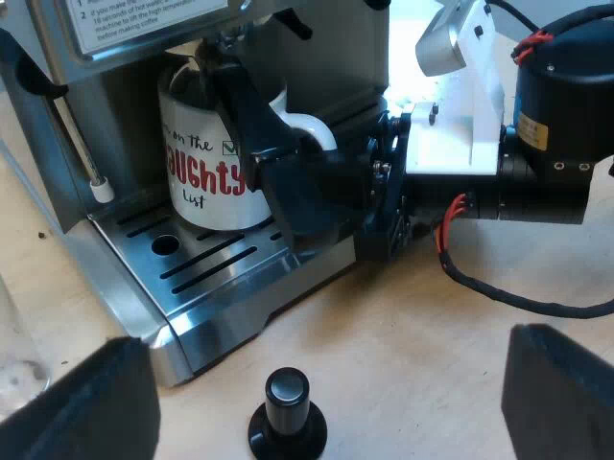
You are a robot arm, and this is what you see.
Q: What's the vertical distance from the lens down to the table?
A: 36 centimetres.
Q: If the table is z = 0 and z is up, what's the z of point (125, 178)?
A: 8 centimetres.
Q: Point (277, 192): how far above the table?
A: 19 centimetres.
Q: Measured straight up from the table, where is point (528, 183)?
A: 13 centimetres.
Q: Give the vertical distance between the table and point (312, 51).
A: 12 centimetres.
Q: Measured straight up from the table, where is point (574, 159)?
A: 16 centimetres.
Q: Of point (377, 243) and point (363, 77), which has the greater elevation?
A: Point (377, 243).
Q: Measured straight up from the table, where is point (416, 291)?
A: 0 centimetres.
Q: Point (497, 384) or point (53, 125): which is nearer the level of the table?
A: Point (497, 384).
